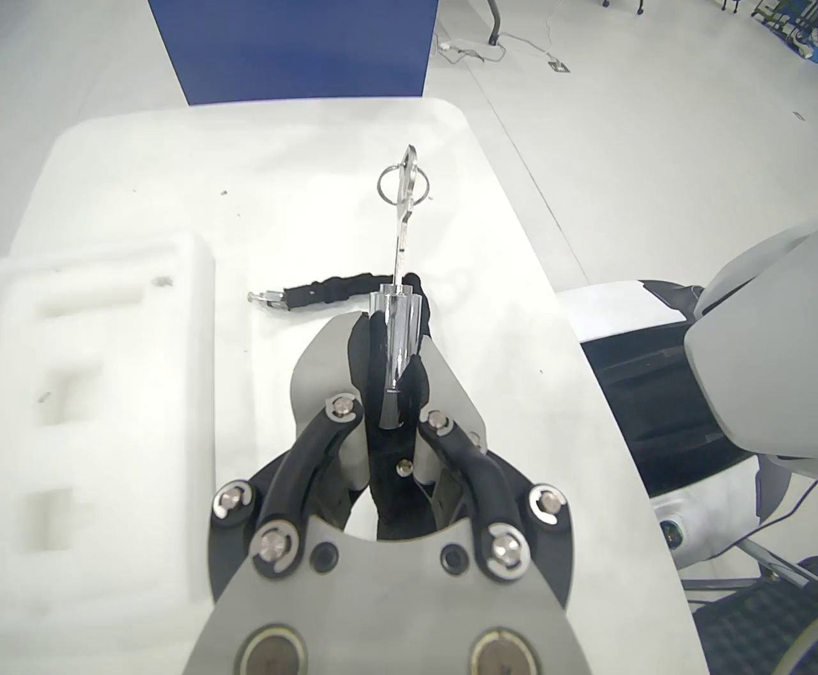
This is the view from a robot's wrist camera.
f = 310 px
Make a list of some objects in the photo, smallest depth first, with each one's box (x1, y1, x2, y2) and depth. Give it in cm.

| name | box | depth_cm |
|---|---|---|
| white foam tray | [0, 234, 214, 663] | 21.2 |
| black strap | [284, 273, 430, 335] | 30.4 |

